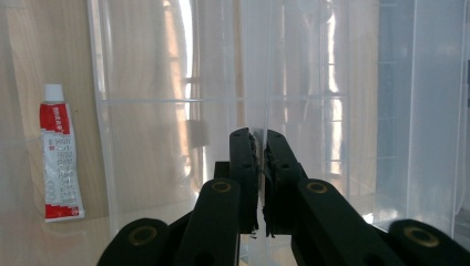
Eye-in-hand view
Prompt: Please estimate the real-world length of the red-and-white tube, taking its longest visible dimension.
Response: about 135 millimeters

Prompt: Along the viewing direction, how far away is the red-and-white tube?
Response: about 238 millimeters

